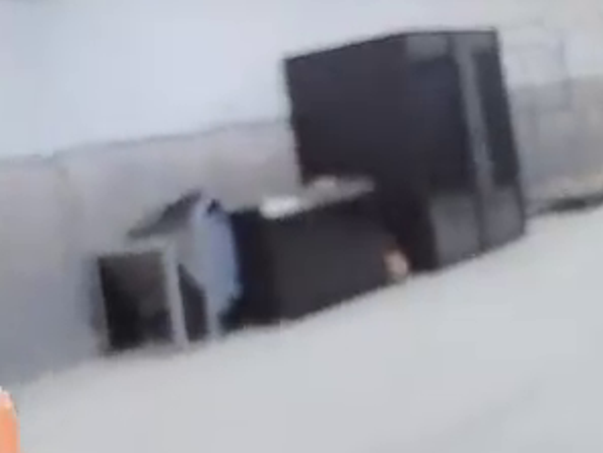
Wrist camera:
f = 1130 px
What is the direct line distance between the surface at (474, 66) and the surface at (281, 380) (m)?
3.383 meters
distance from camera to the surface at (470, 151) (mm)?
7716 millimeters
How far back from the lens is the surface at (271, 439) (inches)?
174.9 inches
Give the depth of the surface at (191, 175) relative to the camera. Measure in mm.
6783 millimeters
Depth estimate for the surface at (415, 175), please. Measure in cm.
726.0 centimeters
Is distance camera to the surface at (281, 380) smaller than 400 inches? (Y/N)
Y
